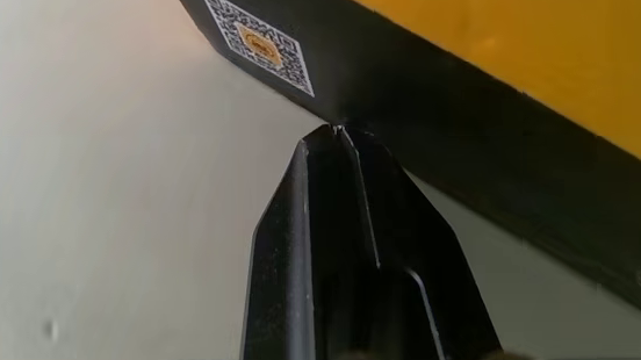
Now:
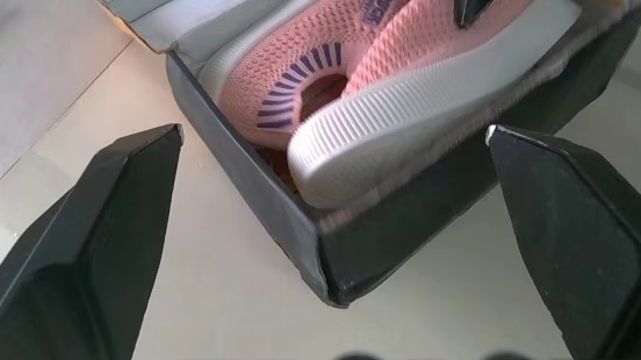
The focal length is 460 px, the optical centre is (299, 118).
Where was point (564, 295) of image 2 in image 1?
on the gripper
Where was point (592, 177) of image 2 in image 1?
on the gripper
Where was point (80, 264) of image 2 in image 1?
on the gripper
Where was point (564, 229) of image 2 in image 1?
on the gripper
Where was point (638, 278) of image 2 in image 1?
on the gripper
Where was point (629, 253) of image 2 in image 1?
on the gripper
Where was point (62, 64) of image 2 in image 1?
out of view
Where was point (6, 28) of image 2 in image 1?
out of view
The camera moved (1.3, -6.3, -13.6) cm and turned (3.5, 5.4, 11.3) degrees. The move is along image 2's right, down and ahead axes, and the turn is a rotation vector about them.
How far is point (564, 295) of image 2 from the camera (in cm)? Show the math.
Same point in image 1: it moves with the camera, so can't triangulate
Estimated depth ≈ 7.4 cm
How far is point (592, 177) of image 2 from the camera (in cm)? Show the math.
Same point in image 1: it moves with the camera, so can't triangulate
Estimated depth ≈ 7.0 cm
